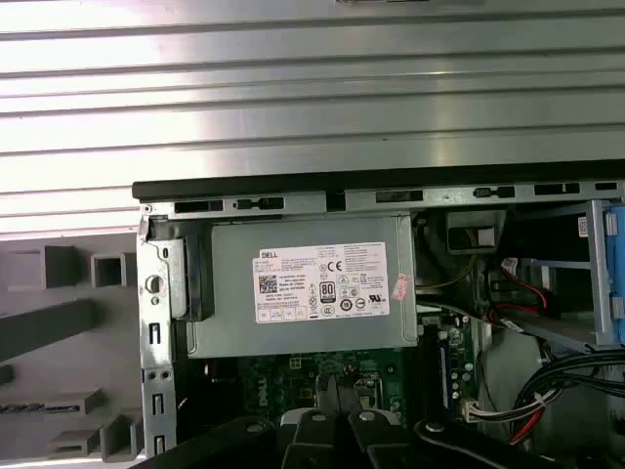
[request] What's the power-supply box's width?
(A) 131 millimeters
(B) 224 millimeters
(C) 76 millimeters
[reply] (C)
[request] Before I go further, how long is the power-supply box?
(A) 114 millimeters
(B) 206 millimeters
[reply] (A)
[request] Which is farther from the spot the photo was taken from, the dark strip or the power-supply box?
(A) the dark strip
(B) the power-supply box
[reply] (A)
